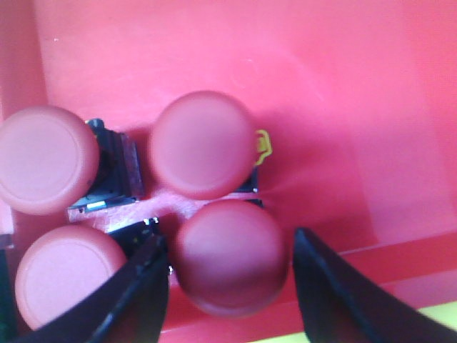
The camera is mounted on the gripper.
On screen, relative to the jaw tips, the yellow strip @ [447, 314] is lower.
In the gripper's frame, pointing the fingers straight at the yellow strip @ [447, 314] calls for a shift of 113mm to the right and 69mm down.
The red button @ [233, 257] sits 4mm from the gripper's fingertips.
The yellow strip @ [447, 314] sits 141mm from the gripper's fingertips.
